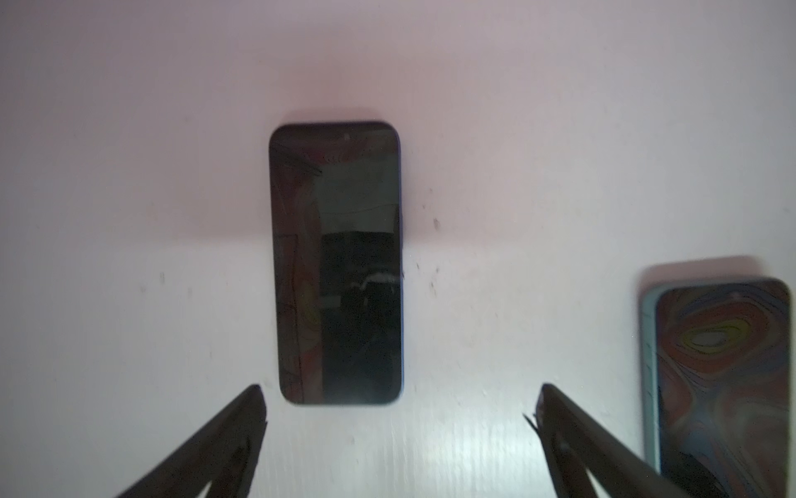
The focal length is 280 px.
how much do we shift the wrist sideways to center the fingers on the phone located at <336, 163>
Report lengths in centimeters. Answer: 3.3 cm to the left
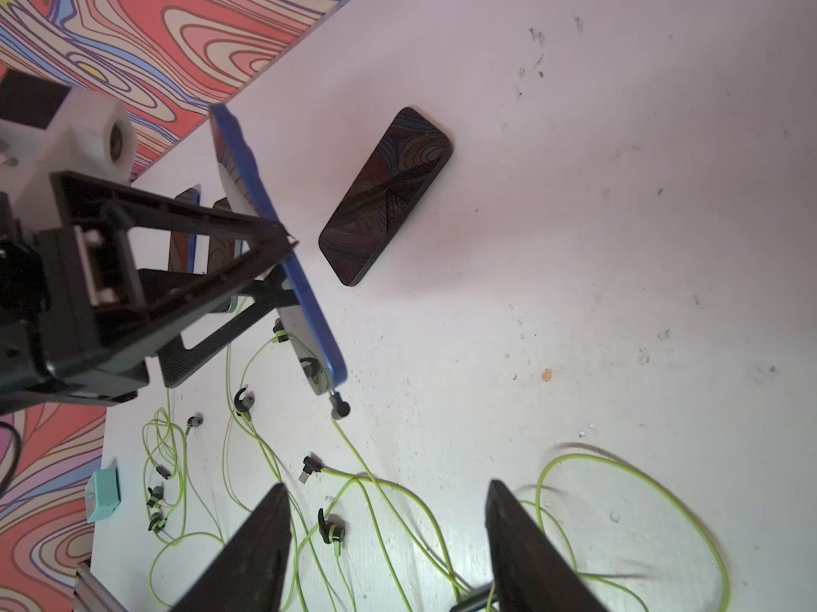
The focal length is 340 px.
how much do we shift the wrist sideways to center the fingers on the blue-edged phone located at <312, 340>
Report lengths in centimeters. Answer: 4.0 cm to the left
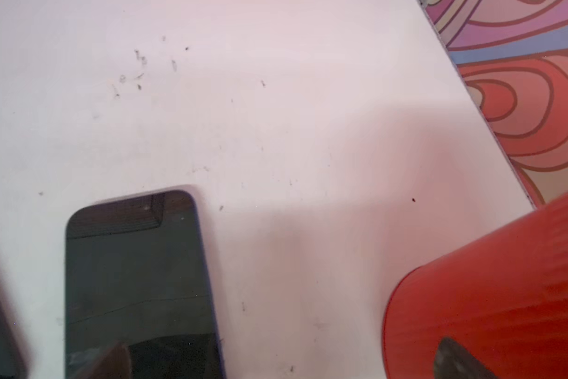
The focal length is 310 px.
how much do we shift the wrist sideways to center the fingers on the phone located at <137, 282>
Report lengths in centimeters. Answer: 8.3 cm to the left
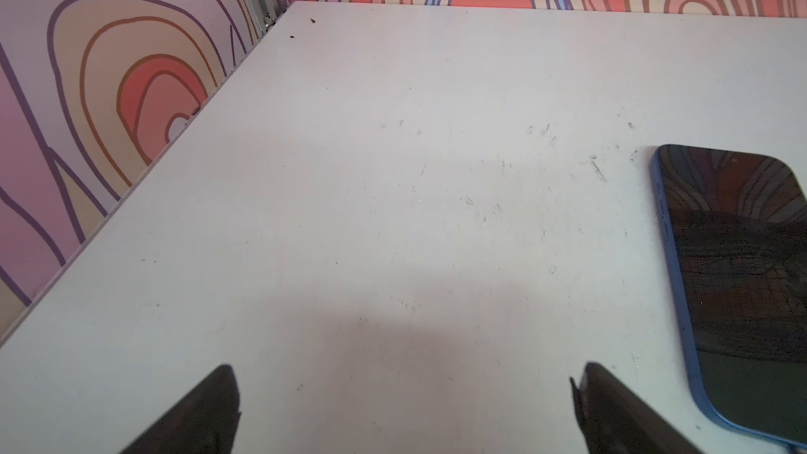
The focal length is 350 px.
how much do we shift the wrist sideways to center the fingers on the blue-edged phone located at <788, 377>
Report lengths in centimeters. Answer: 15.8 cm to the right
